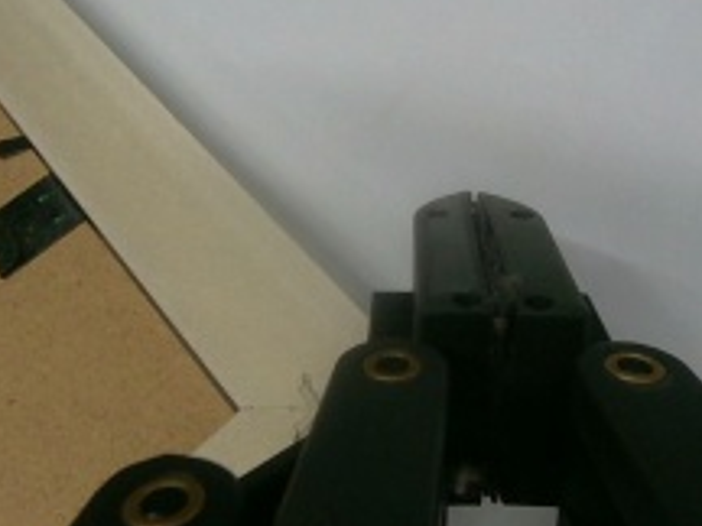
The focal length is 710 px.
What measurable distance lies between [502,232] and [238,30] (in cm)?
10.2

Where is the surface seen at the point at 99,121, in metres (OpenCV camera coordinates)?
(-0.054, -0.031, 0.155)

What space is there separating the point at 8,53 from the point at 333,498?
0.496ft

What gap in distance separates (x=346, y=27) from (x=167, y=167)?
5.3cm

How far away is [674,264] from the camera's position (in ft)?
0.401

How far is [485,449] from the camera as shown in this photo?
8.0 cm

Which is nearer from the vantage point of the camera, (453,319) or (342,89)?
(453,319)

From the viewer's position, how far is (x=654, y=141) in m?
0.134

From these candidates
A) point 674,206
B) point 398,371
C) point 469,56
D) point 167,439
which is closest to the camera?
point 398,371

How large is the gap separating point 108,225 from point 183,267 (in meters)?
0.020

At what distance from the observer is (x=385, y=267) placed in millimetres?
125

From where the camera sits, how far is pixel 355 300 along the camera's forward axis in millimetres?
114

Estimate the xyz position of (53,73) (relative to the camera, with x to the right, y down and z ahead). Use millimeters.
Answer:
(-67, -43, 163)

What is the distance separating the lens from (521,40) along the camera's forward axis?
15.1 centimetres

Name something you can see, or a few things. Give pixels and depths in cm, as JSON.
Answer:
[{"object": "small black turn clip", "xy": [24, 225], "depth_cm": 13.8}]

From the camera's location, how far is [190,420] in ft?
0.346

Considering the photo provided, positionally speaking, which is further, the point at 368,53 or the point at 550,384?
the point at 368,53

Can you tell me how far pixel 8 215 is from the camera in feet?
0.471
